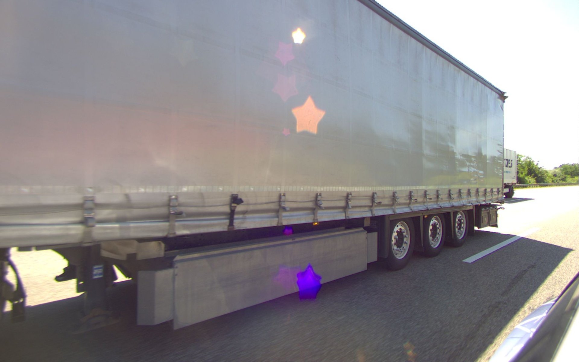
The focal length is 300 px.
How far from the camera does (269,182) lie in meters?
2.86

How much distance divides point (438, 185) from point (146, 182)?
5140 mm

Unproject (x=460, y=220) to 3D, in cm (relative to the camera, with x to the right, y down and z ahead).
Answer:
(377, 89, 644)

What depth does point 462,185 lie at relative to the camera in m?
6.51

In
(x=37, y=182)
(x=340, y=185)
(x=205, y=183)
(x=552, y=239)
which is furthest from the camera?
(x=552, y=239)

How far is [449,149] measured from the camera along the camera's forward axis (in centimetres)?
590

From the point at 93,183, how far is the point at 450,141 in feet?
19.9

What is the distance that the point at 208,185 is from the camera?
248cm

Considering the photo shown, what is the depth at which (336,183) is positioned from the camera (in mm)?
3479

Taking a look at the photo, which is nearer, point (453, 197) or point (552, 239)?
point (453, 197)

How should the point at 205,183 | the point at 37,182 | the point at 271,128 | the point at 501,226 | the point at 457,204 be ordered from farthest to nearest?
1. the point at 501,226
2. the point at 457,204
3. the point at 271,128
4. the point at 205,183
5. the point at 37,182

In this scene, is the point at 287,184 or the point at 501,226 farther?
the point at 501,226

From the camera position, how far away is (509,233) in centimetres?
799

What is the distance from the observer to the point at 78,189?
6.34 feet

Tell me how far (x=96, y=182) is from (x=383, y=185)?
3.47 meters

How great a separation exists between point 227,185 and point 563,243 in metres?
8.11

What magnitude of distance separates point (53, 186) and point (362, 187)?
3148 mm

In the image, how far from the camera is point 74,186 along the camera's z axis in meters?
1.90

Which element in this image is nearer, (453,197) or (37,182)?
(37,182)

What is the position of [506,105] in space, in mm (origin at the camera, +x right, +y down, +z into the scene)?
(6118, -1914, 8302)

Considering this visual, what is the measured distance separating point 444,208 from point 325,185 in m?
3.44

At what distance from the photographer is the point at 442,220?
19.5ft

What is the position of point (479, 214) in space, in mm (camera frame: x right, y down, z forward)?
(4921, 906, 7592)
